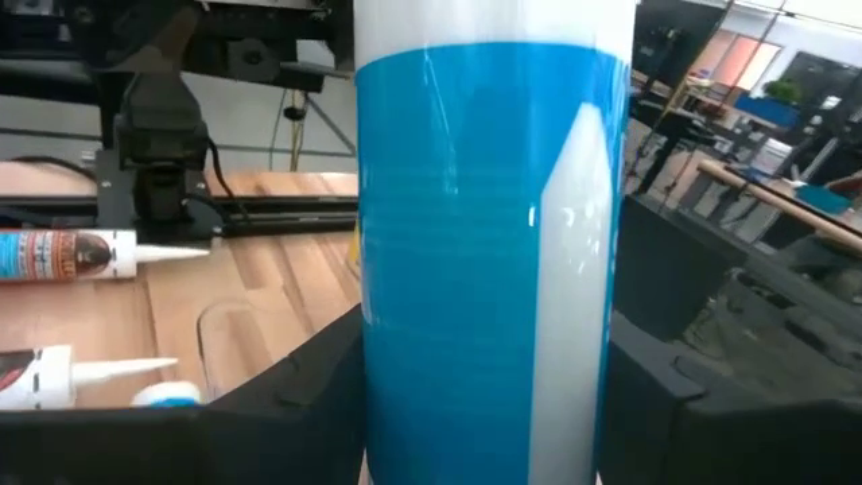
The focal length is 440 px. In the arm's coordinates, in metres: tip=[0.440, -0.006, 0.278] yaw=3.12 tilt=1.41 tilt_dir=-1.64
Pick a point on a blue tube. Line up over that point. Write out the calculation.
Blue tube: at (486, 256)
Going straight down, the gripper lands: below the picture
Error right in the picture ~ -0.010 m
Error up in the picture ~ -0.026 m, after correcting for the viewing angle (in raw pixels, the point is above the landing spot)
Picture right, in the arm's axes = (cos(yaw), sin(yaw)) = (cos(3.12), sin(3.12)) = (-1.000, 0.022)
Picture up, in the arm's axes = (-sin(yaw), cos(yaw)) = (-0.022, -1.000)
Move = error right * picture right + error up * picture up = -0.010 * (-1.000, 0.022) + (-0.026) * (-0.022, -1.000) = (0.011, 0.026) m
Target = tip + move = (0.440, -0.006) + (0.011, 0.026) = (0.451, 0.020) m
Distance to move = sqrt(0.011**2 + 0.026**2) = 0.028 m
Lined up before the move (within 0.02 m)? 0.028 >= 0.02, so no
